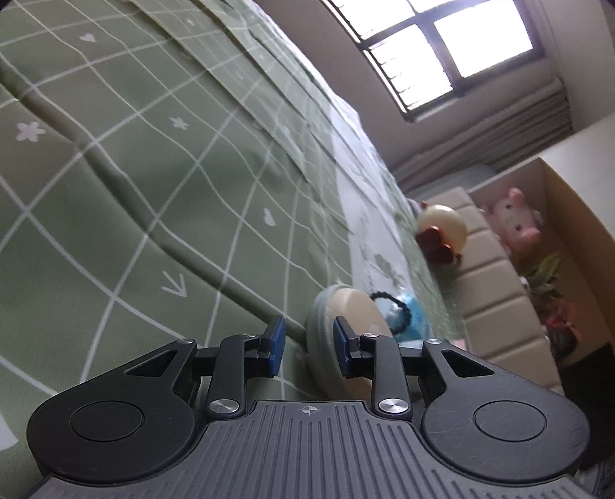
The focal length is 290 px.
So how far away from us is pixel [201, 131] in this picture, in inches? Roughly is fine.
7 inches from the camera.
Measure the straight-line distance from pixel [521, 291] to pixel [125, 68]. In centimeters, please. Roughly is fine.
Approximately 122 centimeters.
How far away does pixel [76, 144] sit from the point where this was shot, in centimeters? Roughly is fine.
The depth is 9 centimeters.
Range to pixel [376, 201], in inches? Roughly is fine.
Pixel [376, 201] sits about 25 inches away.
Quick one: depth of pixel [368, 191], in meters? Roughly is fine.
Maybe 0.60 meters.
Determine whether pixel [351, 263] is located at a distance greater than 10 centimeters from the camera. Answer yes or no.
yes
